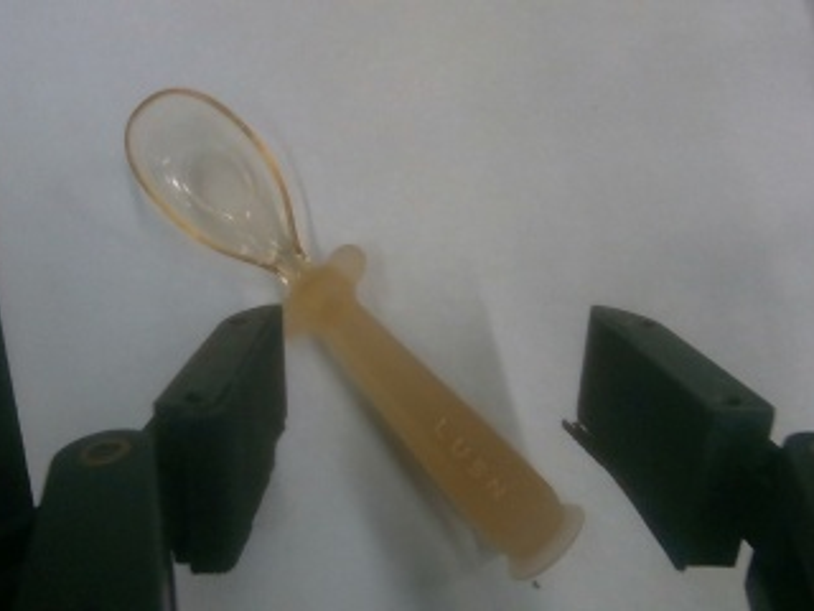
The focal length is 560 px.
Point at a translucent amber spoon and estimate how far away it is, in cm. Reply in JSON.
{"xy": [207, 169], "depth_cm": 13.7}
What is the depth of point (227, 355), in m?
0.080
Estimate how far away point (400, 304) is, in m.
0.136
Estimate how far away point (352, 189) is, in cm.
13.9
